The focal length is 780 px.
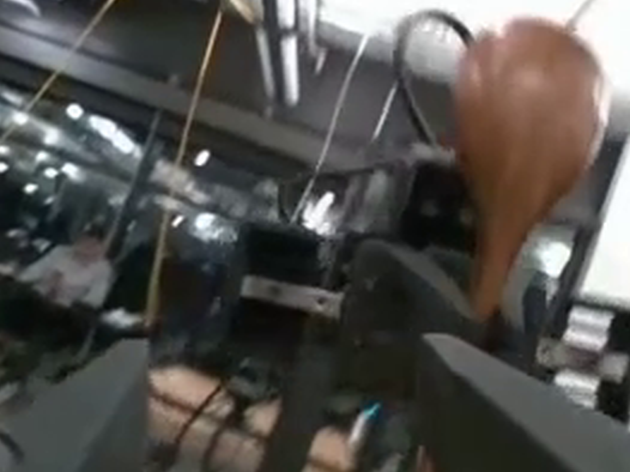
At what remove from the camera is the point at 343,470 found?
2.151 meters

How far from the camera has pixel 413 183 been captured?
0.356 meters

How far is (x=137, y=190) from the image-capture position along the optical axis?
4963 millimetres

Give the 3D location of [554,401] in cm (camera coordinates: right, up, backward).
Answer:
(2.5, -1.8, -8.7)

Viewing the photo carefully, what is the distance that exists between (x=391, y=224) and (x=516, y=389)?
0.267 m

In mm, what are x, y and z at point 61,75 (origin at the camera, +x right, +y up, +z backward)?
(-1709, 1077, -5059)

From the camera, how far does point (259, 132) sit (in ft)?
17.078

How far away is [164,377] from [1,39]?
3505 millimetres

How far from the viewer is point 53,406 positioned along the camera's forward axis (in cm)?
7.9

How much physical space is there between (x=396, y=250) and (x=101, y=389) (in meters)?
0.250

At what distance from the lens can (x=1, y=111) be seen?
16.199 ft

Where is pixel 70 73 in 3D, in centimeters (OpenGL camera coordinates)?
(-164.4, 109.3, -506.3)

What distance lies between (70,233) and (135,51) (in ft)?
4.372

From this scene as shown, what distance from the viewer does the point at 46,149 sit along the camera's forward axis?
4920 millimetres

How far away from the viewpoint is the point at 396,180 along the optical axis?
0.362 meters

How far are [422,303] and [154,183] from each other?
485.1 centimetres

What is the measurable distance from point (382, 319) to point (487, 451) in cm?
22.8

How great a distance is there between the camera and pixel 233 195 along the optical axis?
5.096 metres
